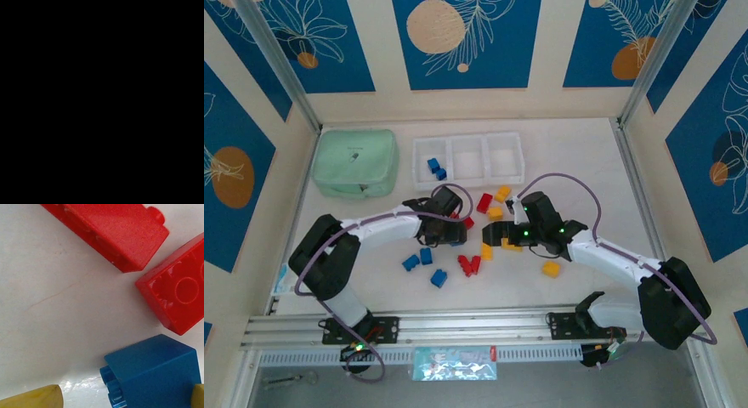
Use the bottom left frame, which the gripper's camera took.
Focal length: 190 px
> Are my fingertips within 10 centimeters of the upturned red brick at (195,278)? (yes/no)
Yes.
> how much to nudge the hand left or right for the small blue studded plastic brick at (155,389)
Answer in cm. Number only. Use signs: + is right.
1.3
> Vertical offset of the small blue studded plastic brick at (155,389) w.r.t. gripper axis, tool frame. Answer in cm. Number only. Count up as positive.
0.8
